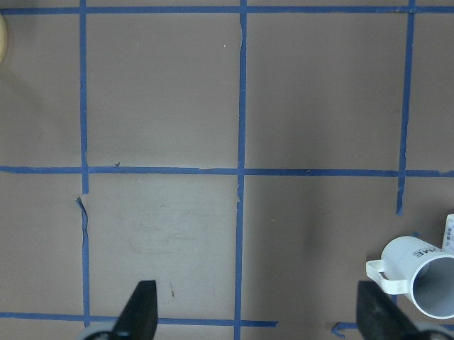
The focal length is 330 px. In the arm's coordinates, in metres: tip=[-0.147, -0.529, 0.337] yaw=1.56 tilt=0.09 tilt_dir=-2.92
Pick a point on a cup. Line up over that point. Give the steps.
Cup: pixel (418, 269)
Going straight down, the gripper lands at: (243, 203)
Offset right in the image ~ 0.210 m
Offset up in the image ~ -0.073 m
Image right, in the arm's axes = (cos(yaw), sin(yaw)) = (cos(1.56), sin(1.56)) = (0.011, 1.000)
Image up, in the arm's axes = (-sin(yaw), cos(yaw)) = (-1.000, 0.011)
Move = offset right * image right + offset up * image up = 0.210 * (0.011, 1.000) + (-0.073) * (-1.000, 0.011) = (0.075, 0.209) m
Goal = tip + move = (-0.147, -0.529) + (0.075, 0.209) = (-0.072, -0.320) m
Length of the move = sqrt(0.075**2 + 0.209**2) = 0.222 m
Already lined up (within 0.02 m)? 0.222 >= 0.02, so no
